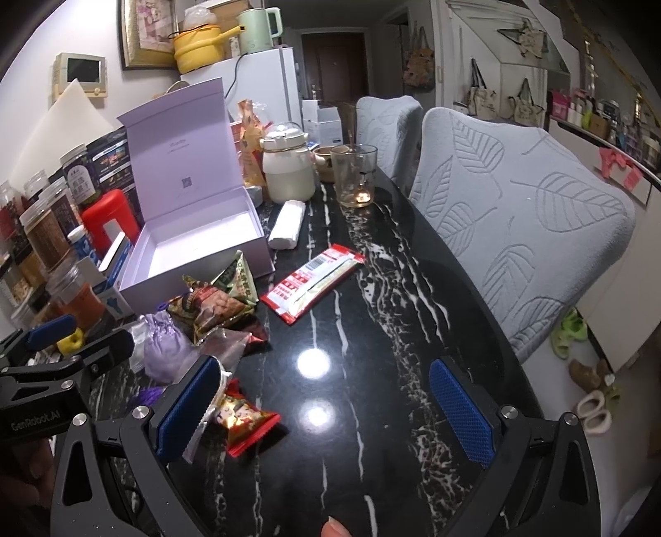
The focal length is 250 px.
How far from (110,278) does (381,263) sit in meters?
0.388

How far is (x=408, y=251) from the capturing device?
1.172ft

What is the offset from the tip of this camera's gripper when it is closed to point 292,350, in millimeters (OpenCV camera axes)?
(-35, 34, 124)

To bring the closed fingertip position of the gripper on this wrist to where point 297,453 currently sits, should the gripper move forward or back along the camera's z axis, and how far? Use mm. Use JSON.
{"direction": "forward", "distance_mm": 46}

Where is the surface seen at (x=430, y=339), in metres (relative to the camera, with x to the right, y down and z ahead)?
(0.110, 0.060, 0.246)

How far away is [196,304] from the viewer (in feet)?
0.798

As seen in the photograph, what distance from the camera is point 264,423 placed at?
0.177 meters

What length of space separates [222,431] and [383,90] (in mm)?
3863

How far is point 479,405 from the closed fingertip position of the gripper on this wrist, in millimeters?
80

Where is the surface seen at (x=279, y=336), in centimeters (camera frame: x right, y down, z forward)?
(-5.0, 5.8, 26.7)

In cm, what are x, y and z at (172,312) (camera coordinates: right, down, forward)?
(-17.0, 3.4, 24.5)

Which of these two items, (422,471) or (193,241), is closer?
(422,471)

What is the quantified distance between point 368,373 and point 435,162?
41.9cm

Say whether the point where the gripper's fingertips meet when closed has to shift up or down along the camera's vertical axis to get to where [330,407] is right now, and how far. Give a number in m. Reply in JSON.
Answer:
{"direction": "down", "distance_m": 0.074}

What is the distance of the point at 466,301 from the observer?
279 millimetres

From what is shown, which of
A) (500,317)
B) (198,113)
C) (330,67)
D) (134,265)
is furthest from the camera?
(330,67)

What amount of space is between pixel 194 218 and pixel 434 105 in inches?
81.78

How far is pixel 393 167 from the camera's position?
594 mm

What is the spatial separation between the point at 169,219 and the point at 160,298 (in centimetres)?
21.8

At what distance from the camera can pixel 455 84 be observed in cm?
128.1

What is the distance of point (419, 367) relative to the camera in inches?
8.83

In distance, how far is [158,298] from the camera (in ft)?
0.961

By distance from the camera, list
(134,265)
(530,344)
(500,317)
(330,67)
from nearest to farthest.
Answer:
(530,344) → (500,317) → (134,265) → (330,67)

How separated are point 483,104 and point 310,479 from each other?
90.52 inches

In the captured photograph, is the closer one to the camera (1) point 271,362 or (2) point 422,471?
(2) point 422,471

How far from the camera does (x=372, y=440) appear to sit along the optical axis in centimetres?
17.9

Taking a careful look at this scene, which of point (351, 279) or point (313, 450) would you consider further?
point (351, 279)
